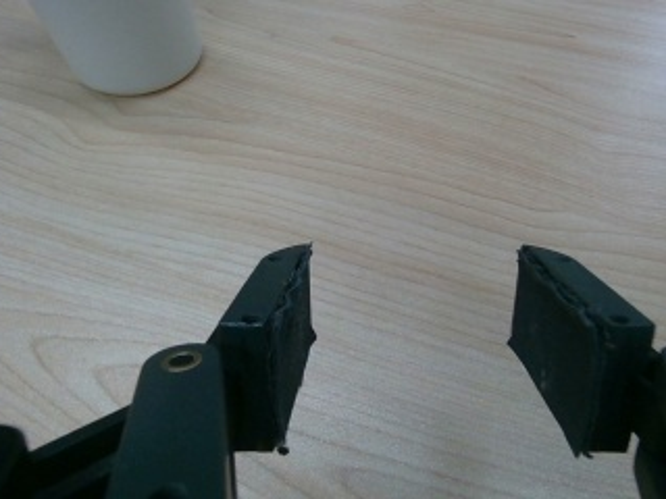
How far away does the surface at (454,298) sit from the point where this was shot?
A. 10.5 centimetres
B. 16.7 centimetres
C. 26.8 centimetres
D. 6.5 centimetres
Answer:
B. 16.7 centimetres
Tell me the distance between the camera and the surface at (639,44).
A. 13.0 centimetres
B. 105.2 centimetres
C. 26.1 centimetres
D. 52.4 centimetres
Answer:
C. 26.1 centimetres
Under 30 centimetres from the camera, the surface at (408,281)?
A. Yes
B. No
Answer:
A. Yes
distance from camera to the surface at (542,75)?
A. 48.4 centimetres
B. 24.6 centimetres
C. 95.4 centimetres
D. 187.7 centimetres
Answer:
B. 24.6 centimetres
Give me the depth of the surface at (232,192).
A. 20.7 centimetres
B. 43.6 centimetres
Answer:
A. 20.7 centimetres
